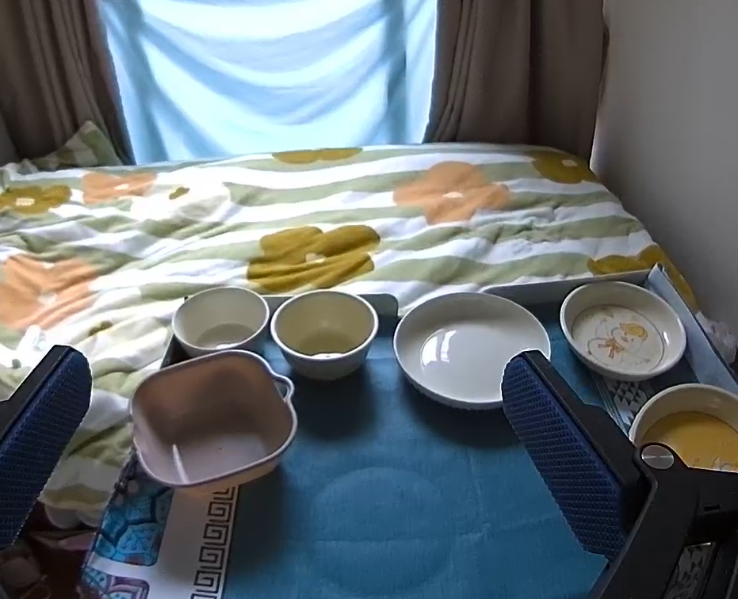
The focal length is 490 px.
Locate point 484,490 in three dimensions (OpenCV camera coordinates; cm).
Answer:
(11.3, 18.3, 43.1)

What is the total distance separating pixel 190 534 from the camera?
38.2 centimetres

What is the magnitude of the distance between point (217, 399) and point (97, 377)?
0.351m

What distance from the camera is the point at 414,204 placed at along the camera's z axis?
47.35 inches

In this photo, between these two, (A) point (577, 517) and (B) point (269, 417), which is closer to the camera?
(A) point (577, 517)

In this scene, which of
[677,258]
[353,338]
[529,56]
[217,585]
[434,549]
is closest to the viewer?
[217,585]

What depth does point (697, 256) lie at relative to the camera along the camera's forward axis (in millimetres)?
1024

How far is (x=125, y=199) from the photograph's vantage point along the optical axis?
119.2cm

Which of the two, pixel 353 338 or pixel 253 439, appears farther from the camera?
pixel 353 338

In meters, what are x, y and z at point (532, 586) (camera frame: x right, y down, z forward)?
(0.147, 0.251, 0.352)

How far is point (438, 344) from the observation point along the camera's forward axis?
57.9 centimetres

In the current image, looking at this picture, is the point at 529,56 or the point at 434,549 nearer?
the point at 434,549

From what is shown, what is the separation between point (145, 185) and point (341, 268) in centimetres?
67.1

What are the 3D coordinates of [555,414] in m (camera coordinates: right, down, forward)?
(0.037, 0.024, 0.090)

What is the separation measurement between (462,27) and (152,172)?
106.8 centimetres

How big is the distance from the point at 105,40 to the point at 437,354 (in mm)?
1545

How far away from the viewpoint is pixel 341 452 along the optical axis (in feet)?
1.533

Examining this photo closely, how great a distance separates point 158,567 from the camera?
35.0 cm

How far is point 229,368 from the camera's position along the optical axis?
0.486 meters

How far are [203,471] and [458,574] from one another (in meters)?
0.256

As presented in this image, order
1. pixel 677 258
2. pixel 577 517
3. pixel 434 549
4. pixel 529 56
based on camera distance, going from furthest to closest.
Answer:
pixel 529 56 > pixel 677 258 > pixel 434 549 > pixel 577 517

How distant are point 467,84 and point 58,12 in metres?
1.388

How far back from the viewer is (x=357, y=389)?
0.530m
